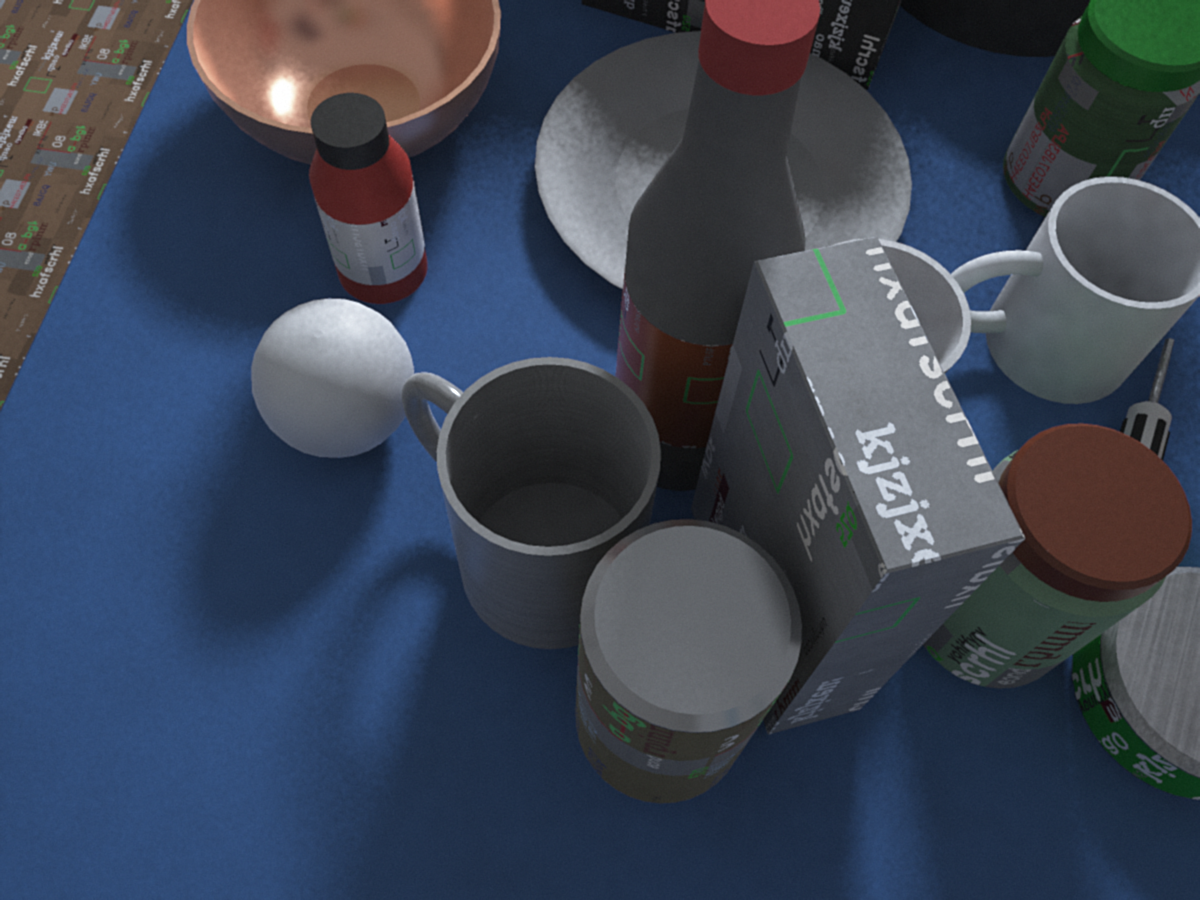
Depth of the point at (x=1073, y=200) from the viewer? Reply in plain English. Somewhere near 0.467 m.
Depth of the mug near (x=1079, y=320) from the viewer? Reply in plain English. Somewhere near 0.451 m.
Depth of the jar near (x=1069, y=554) from the viewer? Reply in plain English. Somewhere near 0.341 m.
Depth of the point at (x=1173, y=519) from the viewer? Reply in plain English. Somewhere near 0.348 m.
